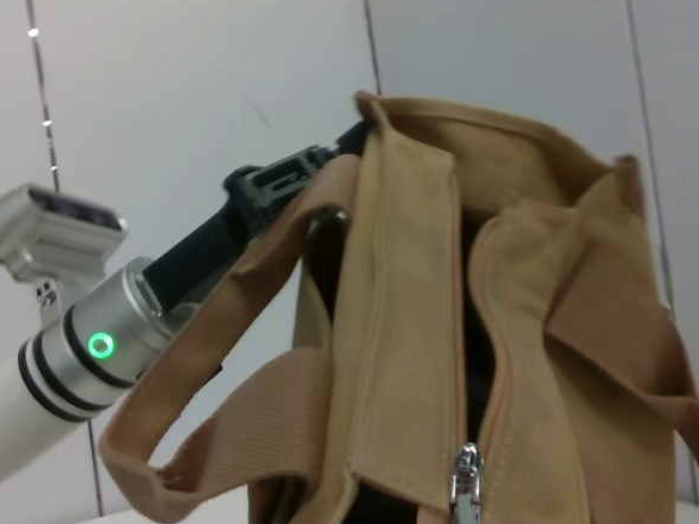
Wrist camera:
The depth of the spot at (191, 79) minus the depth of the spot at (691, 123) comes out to 0.264 m.
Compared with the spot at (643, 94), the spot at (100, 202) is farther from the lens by 0.172 m.
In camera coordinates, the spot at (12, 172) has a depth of 0.739 m.
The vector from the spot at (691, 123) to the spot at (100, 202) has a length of 0.570 m.
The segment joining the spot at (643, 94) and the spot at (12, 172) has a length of 0.599 m.
